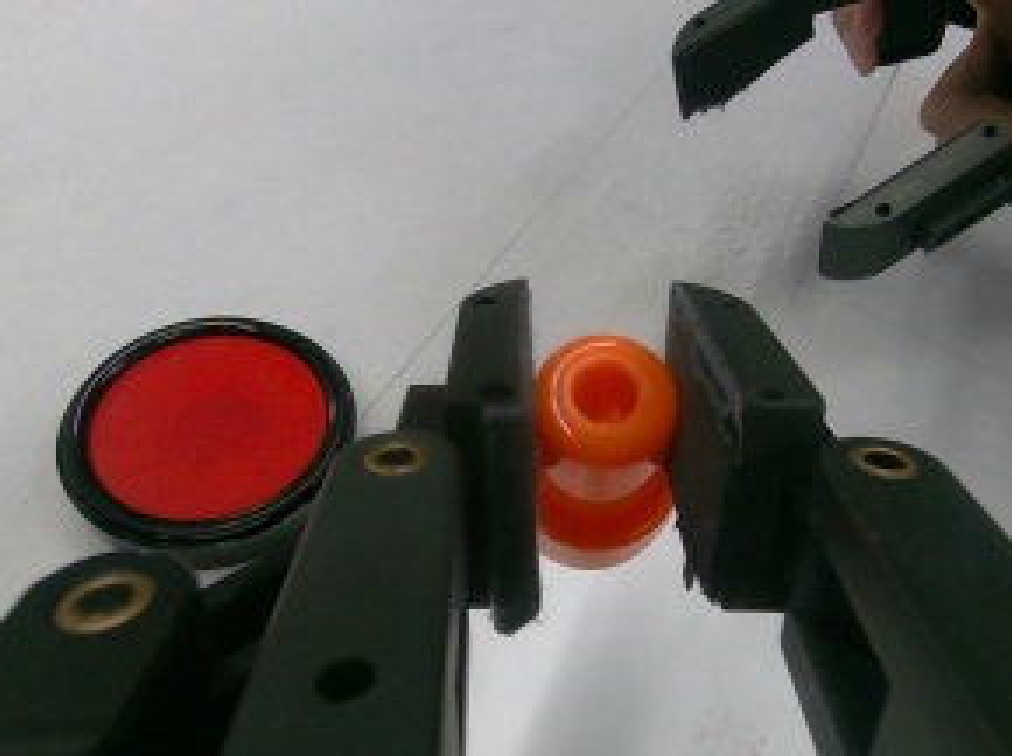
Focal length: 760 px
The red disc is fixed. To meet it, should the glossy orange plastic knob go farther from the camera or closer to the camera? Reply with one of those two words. Farther.
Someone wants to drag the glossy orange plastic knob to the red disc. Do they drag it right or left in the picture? Left.
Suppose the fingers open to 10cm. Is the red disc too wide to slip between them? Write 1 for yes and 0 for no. 0
